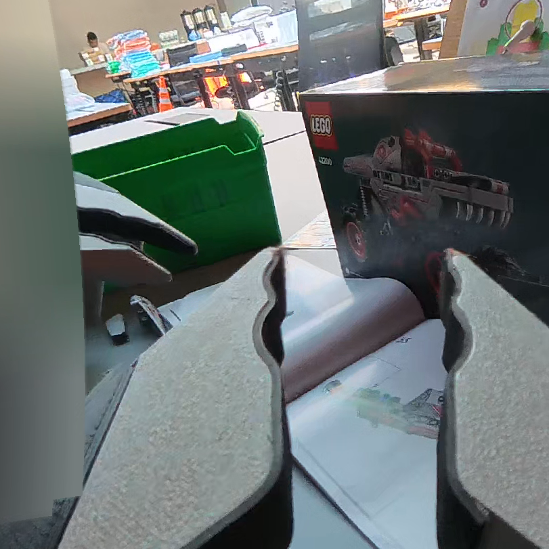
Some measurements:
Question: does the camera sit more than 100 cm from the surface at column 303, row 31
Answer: Yep.

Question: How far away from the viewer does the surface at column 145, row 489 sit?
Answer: 7.4 cm.

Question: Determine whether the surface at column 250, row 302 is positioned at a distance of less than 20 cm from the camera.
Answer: Yep.

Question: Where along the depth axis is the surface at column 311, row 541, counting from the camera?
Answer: 21.6 cm.

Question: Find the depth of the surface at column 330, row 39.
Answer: 183.0 cm.

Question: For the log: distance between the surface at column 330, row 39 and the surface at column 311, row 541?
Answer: 184.4 cm.

